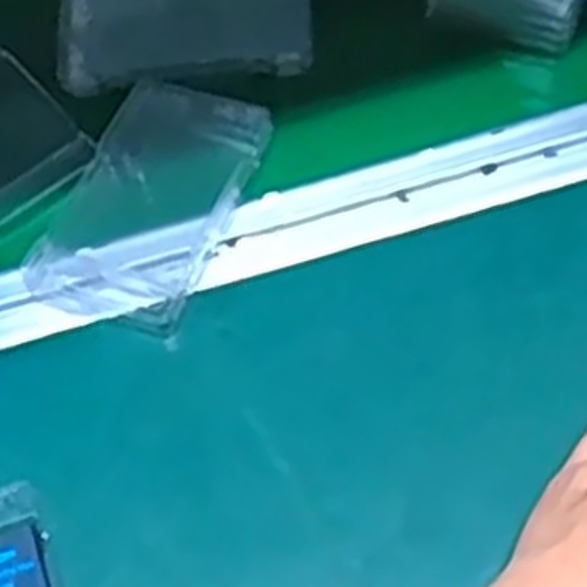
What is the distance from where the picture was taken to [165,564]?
475 millimetres

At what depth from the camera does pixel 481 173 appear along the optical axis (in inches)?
22.58

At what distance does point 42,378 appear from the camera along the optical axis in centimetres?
52.3

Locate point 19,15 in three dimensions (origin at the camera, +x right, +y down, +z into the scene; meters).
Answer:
(-0.142, -0.143, 0.629)

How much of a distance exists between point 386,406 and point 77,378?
13.7 cm

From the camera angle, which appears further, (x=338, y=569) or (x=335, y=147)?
(x=335, y=147)

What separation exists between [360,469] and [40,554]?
5.37 inches

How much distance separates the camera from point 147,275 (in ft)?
1.82

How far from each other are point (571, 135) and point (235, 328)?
18.7 cm

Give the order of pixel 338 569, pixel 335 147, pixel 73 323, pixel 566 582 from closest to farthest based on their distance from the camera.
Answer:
1. pixel 566 582
2. pixel 338 569
3. pixel 73 323
4. pixel 335 147

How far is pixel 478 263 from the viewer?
0.54 metres

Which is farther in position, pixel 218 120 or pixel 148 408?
pixel 218 120

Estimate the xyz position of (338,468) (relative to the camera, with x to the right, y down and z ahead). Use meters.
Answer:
(0.019, 0.073, 0.489)

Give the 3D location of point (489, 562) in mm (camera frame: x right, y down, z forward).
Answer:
(79, 109, 471)

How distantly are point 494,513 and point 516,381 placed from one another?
6.1cm

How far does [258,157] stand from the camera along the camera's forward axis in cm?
57.7

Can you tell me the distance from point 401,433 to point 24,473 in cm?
16.1

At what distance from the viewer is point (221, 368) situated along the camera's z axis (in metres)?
0.52

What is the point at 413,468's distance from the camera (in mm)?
491

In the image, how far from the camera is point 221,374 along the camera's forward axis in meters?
0.52

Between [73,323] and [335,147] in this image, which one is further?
[335,147]

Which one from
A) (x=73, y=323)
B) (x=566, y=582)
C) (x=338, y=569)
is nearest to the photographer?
(x=566, y=582)

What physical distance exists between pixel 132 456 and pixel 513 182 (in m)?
0.22
